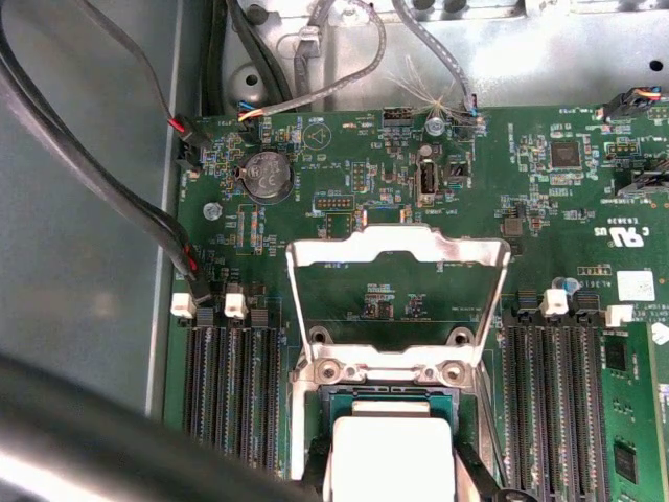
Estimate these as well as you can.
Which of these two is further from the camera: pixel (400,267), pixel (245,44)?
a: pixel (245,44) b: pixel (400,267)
a
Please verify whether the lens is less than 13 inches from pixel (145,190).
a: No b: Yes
b
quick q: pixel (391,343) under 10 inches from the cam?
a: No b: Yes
b
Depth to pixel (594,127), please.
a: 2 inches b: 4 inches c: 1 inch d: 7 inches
d
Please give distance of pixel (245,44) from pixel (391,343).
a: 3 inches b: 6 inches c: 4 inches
b
